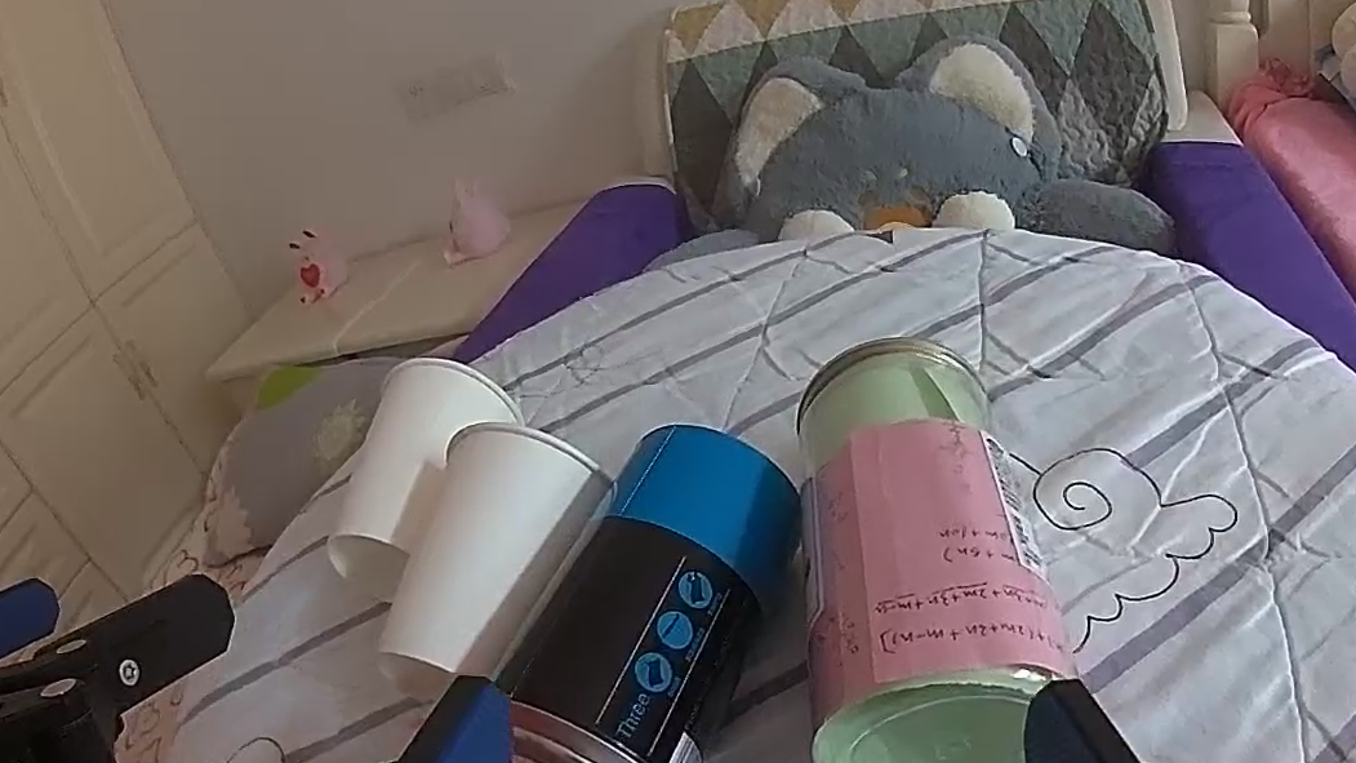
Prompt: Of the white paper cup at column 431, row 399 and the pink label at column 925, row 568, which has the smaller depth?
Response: I'd say the pink label.

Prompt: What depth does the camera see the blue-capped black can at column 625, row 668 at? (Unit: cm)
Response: Roughly 19.4 centimetres from the viewpoint.

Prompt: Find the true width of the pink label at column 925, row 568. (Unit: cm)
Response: Around 5.8 centimetres, I'd say.

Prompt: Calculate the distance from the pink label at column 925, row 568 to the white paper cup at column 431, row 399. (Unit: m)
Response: The distance is about 0.221 metres.

